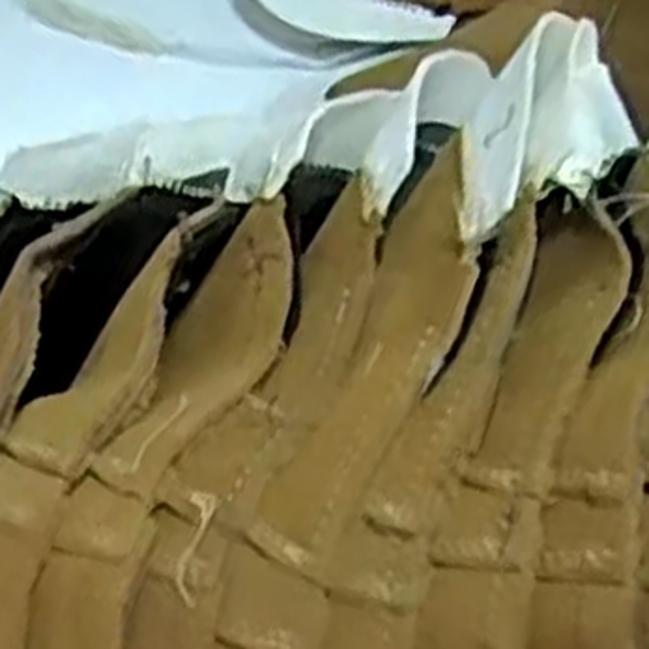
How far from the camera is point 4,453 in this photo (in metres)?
0.32

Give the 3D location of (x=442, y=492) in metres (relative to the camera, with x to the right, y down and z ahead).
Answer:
(0.025, 0.035, 0.286)

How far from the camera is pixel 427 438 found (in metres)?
0.29

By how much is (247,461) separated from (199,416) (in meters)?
0.02

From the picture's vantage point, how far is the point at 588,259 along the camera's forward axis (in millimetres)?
340

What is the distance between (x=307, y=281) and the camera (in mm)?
351

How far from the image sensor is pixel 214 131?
0.40m

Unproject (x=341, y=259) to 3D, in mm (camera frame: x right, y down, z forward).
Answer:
(4, -16, 348)

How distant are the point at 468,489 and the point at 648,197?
0.10 metres

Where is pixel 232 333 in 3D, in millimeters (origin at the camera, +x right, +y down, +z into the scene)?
(-23, 2, 340)

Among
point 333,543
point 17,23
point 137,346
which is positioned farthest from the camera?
point 17,23

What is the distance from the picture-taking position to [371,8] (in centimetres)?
73.5

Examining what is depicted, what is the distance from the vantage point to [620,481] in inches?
11.07

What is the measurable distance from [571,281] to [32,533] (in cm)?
14.1

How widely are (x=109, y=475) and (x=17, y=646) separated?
0.04m

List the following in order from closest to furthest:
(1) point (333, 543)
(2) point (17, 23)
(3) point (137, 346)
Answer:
(1) point (333, 543) → (3) point (137, 346) → (2) point (17, 23)

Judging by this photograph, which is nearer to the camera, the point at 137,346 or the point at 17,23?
the point at 137,346

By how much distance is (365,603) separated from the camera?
0.28 m

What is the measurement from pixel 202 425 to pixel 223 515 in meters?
0.03

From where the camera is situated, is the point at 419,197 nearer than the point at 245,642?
No

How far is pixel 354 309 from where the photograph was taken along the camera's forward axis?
33.1cm

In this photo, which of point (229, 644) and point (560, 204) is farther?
point (560, 204)

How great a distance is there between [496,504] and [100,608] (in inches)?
3.48
